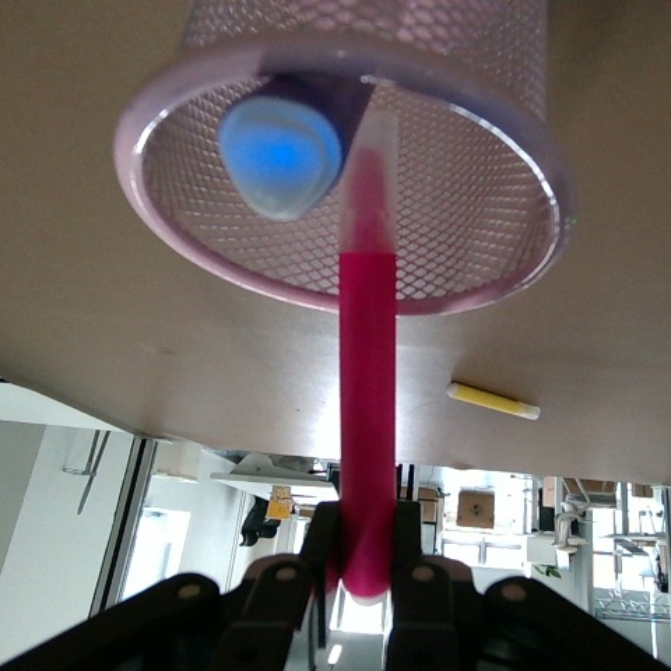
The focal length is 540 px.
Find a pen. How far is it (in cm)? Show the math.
Location: (368, 406)
Edges: (368, 116), (368, 599)
Size in pixels = 599 − 116 = 483 px
Actual size ≈ 11.6 cm
Depth = focal length × actual size / size in pixels = 540 × 11.6 / 483 = 13.0 cm
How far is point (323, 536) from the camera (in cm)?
13.7
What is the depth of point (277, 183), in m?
0.089
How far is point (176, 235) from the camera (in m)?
0.125
